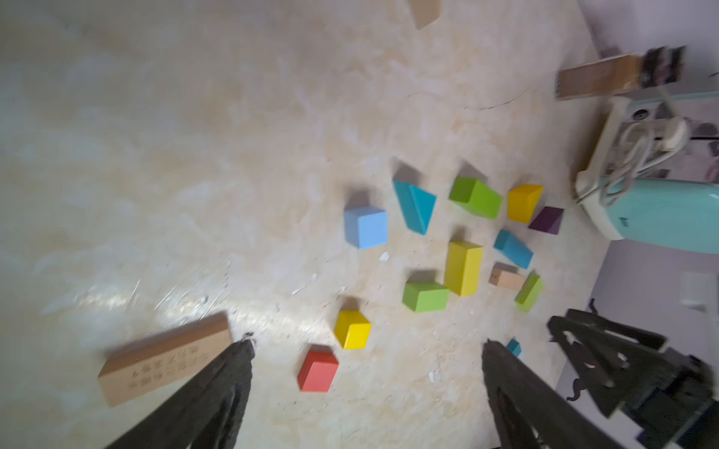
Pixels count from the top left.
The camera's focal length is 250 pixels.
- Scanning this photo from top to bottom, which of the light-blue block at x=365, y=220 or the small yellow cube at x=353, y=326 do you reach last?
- the small yellow cube
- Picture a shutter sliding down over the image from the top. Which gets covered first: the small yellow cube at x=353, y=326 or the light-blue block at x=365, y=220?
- the light-blue block
